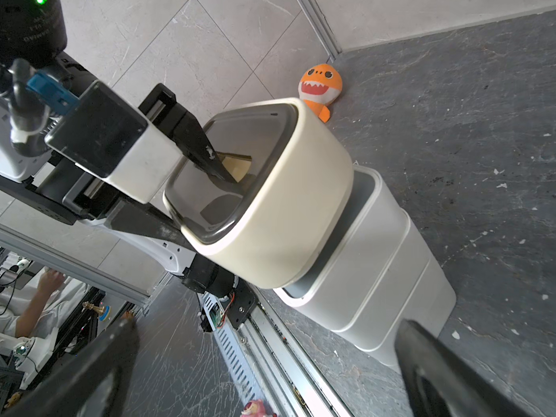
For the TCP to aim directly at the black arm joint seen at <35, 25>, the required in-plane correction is 12.8 centimetres to the left and 9.3 centimetres up.
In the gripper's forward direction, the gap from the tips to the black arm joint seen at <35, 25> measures 9.9 centimetres.
